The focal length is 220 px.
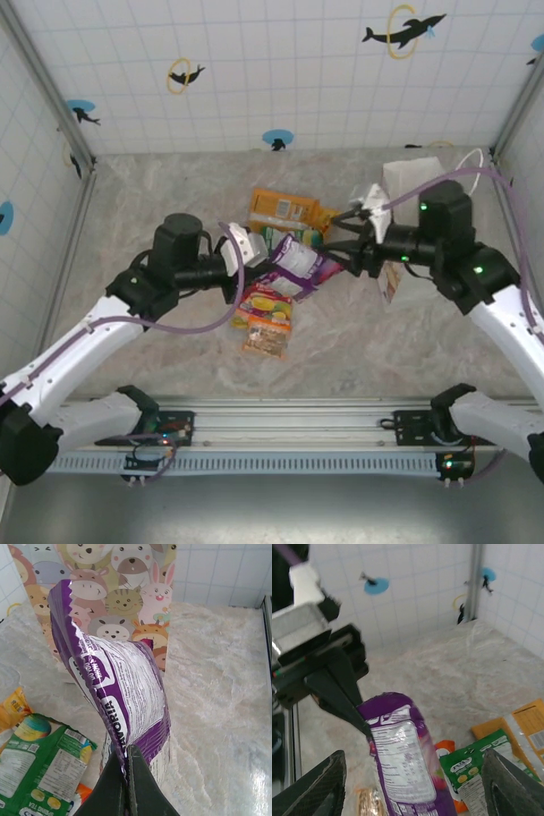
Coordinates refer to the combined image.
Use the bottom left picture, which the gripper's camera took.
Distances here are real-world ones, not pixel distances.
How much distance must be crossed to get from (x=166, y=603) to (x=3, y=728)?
12.40 inches

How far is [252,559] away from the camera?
1.933 ft

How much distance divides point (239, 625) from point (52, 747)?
51.0cm

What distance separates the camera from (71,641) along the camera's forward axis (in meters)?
0.066

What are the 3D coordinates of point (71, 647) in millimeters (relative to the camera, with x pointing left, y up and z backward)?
(20, 10, -67)

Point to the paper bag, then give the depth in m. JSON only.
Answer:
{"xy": [113, 600], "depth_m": 0.297}

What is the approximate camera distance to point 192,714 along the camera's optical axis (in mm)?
403

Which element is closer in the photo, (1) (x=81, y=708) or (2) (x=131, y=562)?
(2) (x=131, y=562)

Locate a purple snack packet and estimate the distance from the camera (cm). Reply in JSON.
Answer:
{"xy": [118, 686], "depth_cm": 8.0}

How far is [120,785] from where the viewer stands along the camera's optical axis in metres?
0.063

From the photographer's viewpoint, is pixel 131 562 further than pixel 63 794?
No

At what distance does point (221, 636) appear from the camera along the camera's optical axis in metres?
0.538

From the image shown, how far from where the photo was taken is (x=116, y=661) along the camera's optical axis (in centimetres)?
8.5

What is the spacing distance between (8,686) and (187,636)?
16.72 inches

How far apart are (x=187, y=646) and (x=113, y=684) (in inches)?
18.47

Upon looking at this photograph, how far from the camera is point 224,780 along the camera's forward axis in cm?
32.7

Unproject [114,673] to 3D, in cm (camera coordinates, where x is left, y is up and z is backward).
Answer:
(0.8, 0.2, -8.0)

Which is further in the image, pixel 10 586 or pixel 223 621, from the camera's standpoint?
pixel 10 586

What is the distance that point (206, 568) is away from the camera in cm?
63.1
